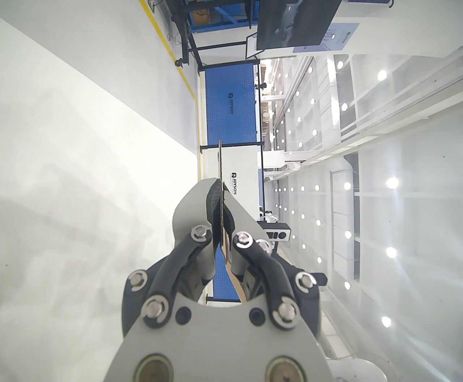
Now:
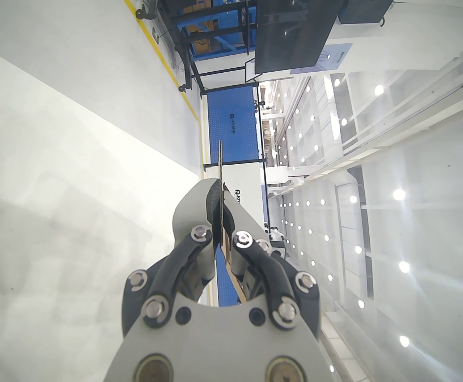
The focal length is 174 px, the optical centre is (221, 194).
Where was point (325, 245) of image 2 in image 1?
[316, 229]
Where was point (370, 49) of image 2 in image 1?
[377, 31]
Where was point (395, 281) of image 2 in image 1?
[381, 265]
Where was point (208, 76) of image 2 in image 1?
[206, 50]
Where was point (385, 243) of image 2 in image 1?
[375, 229]
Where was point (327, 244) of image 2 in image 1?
[318, 229]
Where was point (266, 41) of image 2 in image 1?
[270, 14]
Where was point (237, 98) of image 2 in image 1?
[236, 76]
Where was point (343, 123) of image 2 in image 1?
[343, 108]
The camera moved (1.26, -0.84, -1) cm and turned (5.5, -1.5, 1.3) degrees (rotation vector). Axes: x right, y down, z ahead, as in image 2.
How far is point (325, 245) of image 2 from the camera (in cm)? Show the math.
Same point in image 1: (316, 229)
Lens distortion: small
With the camera's turn undone = (316, 229) rotated by (-5.5, 1.5, -1.3) degrees = (325, 245)
Disparity in x = 325 − 325 = 0 px, too small to triangulate
Estimated depth ≈ 578.5 cm
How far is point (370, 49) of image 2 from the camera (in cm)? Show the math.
Same point in image 1: (377, 31)
Lens distortion: too large to triangulate
Estimated depth ≈ 234.3 cm
